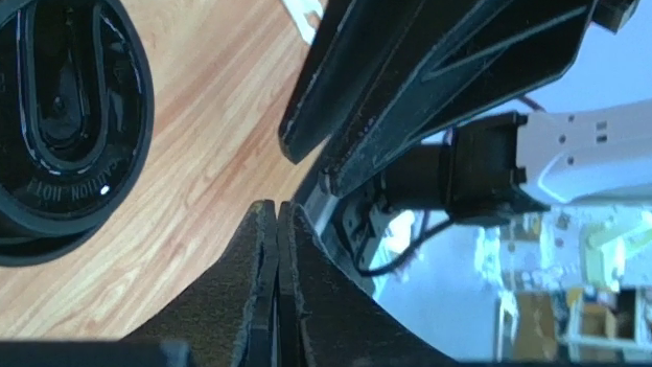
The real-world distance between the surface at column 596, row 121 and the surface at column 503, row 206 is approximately 0.098 m.
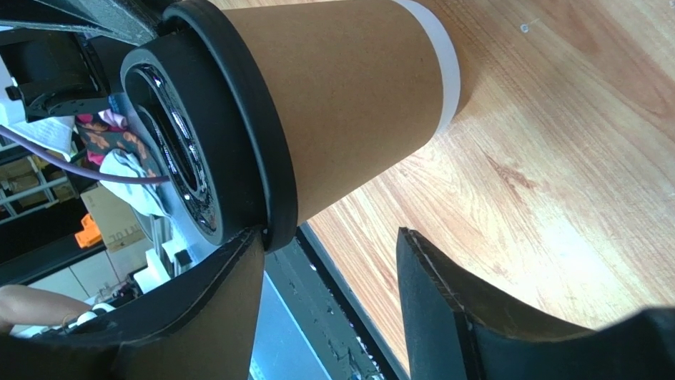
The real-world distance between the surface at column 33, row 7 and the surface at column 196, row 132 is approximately 0.103 m.
